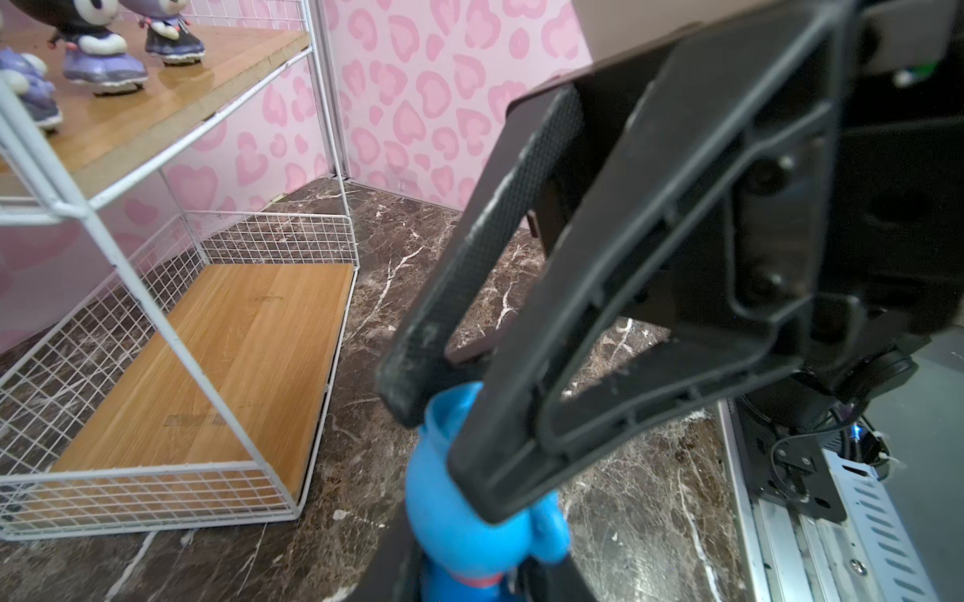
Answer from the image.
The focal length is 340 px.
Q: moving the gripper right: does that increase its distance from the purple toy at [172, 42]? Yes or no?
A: yes
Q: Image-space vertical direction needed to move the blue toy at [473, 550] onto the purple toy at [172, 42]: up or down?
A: up
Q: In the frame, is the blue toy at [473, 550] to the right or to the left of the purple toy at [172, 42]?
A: right
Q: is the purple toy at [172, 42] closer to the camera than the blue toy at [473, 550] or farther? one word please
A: farther
